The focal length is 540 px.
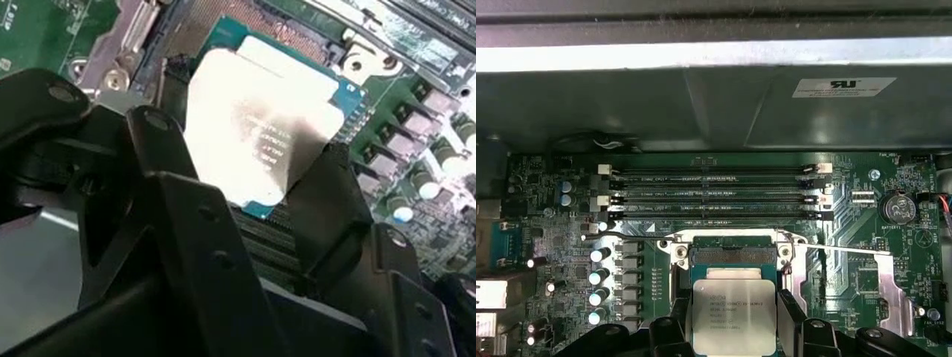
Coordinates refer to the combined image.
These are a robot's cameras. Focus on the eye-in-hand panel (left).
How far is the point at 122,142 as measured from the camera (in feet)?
0.354

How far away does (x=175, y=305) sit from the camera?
2.89 inches

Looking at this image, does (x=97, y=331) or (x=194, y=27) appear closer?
(x=97, y=331)

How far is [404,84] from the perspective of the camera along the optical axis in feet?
0.638

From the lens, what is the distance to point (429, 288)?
4.74 inches

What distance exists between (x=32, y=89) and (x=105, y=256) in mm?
35

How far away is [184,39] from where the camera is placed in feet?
0.581

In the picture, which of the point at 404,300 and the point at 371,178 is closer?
the point at 404,300

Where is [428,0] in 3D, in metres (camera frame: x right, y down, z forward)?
(0.062, -0.058, 0.175)

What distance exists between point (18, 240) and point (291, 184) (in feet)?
0.368

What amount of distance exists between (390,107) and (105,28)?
0.107 m

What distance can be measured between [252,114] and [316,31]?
5.2 cm

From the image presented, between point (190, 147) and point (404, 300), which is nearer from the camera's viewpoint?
point (404, 300)

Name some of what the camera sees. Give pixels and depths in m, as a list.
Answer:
- cpu (257, 131): 0.148 m

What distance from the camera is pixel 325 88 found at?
0.146 m

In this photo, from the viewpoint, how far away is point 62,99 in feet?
0.338

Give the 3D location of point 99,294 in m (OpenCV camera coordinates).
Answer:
(-0.025, 0.021, 0.096)

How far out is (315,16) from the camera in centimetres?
17.7
